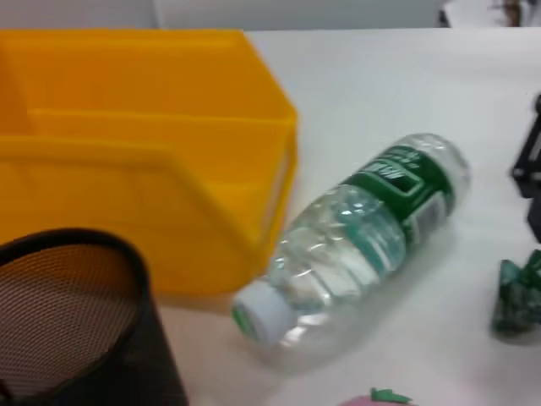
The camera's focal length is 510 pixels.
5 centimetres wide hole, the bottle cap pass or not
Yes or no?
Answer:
yes
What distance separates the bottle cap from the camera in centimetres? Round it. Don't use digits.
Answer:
twenty-five centimetres
